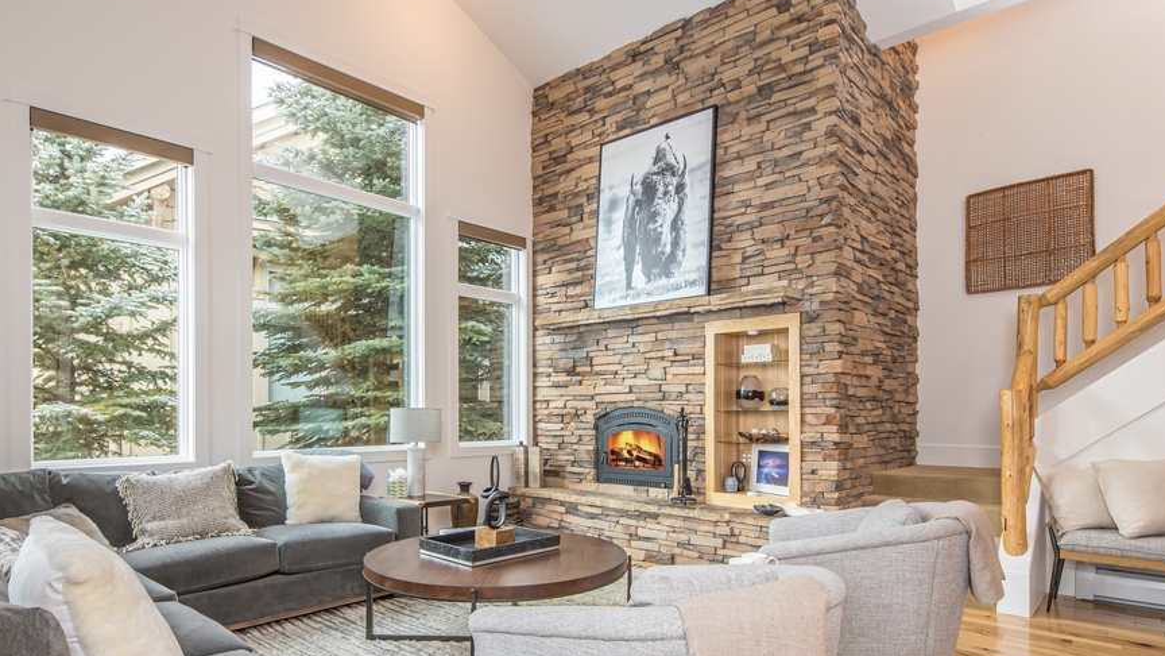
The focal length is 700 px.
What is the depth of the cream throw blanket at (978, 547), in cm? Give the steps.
Edges: (948, 501), (999, 602)
Actual span ≈ 40.7 cm
Span in the image = √((999 − 948)² + (602 − 501)²) = 113 px
Depth = focal length × actual span ÷ span in the image = 700 × 40.7 ÷ 113 = 252.1 cm
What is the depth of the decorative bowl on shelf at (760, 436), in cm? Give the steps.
Edges: (738, 435), (787, 435)
Actual span ≈ 36.2 cm
Span in the image = 787 − 738 = 49 px
Depth = focal length × actual span ÷ span in the image = 700 × 36.2 ÷ 49 = 517.1 cm
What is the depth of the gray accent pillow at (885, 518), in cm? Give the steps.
Edges: (856, 528), (920, 516)
Actual span ≈ 24.9 cm
Span in the image = √((920 − 856)² + (528 − 516)²) = 65 px
Depth = focal length × actual span ÷ span in the image = 700 × 24.9 ÷ 65 = 268.2 cm
